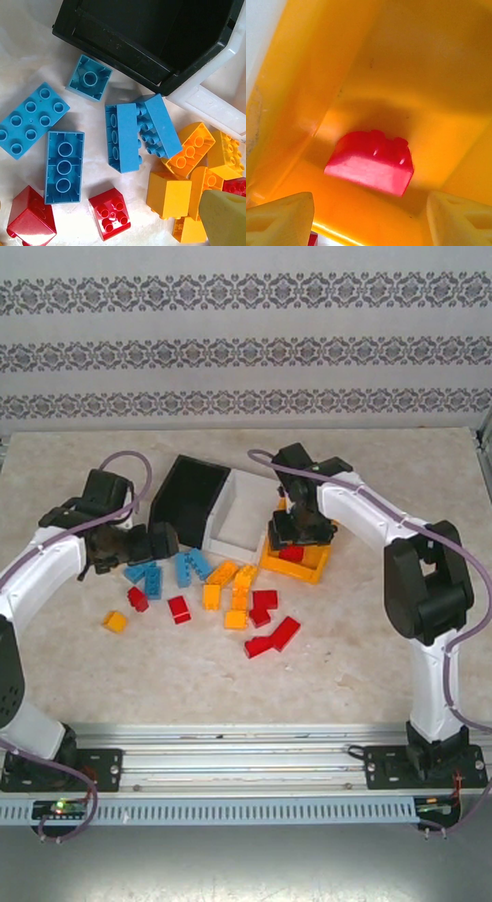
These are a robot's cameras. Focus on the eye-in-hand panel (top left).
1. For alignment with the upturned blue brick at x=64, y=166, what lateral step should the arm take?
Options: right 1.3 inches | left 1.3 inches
left 1.3 inches
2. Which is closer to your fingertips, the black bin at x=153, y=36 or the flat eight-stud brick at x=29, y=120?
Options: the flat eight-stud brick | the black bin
the flat eight-stud brick
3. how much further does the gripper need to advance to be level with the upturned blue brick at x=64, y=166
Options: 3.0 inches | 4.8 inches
3.0 inches
